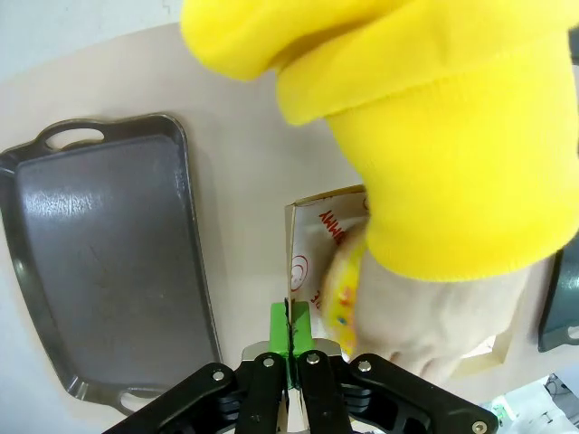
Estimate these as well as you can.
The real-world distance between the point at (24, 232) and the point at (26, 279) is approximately 7 cm.
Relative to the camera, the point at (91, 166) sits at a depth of 33 cm.
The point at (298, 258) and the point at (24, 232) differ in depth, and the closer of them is the point at (298, 258).
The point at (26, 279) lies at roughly 35 cm from the camera.
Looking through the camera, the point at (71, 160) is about 32 cm away.
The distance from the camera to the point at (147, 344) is 38 cm.
